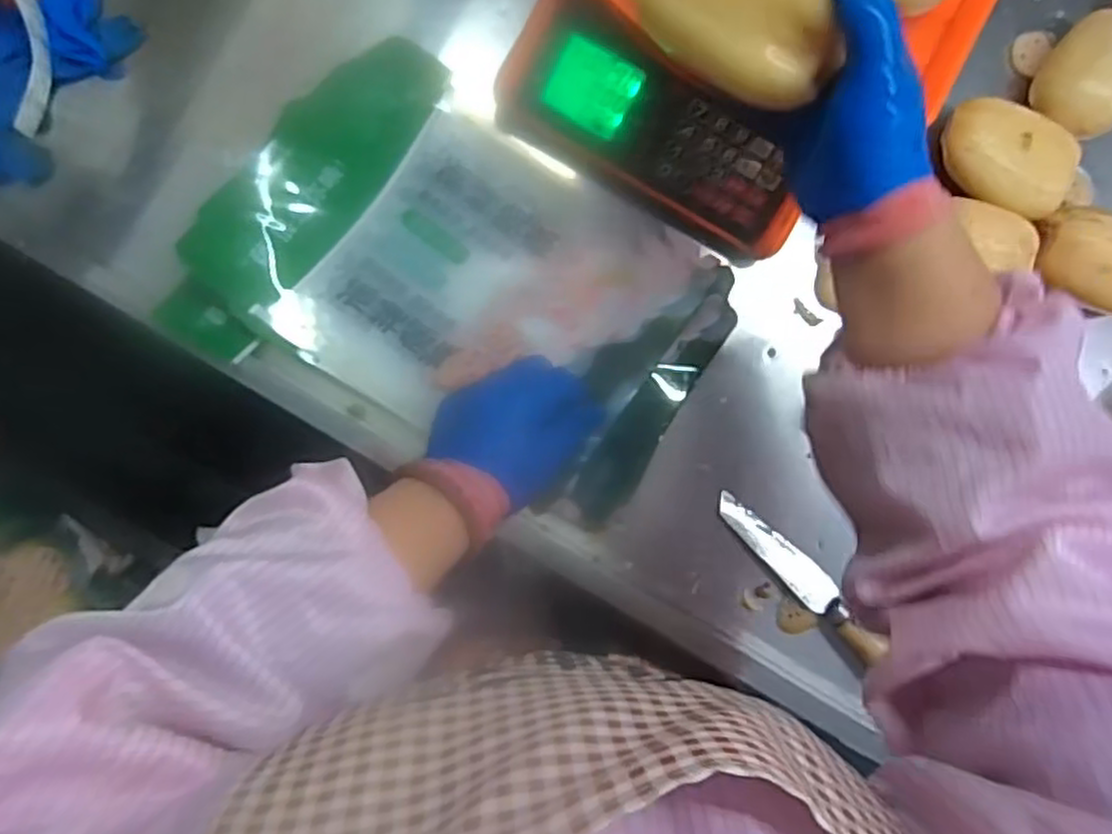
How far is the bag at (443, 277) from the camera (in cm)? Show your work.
Opposite edges: (218, 186), (658, 448)
Physical size ~ 35.9 cm
Apparent size = sqrt((658 - 218)**2 + (448 - 186)**2) = 512 px
Focal length ~ 740 px
Distance from the camera = focal length * physical size / apparent size = 740 * 35.9 / 512 = 51.9 cm
